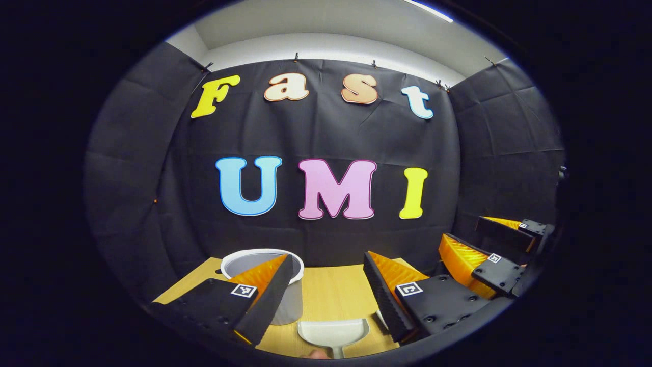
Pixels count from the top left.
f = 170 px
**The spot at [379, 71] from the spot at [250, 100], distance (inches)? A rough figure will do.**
It's about 20 inches.

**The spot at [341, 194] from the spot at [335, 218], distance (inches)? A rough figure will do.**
It's about 3 inches.

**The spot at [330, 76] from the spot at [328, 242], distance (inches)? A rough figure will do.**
It's about 25 inches.

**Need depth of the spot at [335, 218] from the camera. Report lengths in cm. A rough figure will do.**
Close to 48 centimetres.

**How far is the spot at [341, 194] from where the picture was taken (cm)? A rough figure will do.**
Maybe 48 centimetres.

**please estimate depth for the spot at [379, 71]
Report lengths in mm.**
I'd say 462 millimetres.

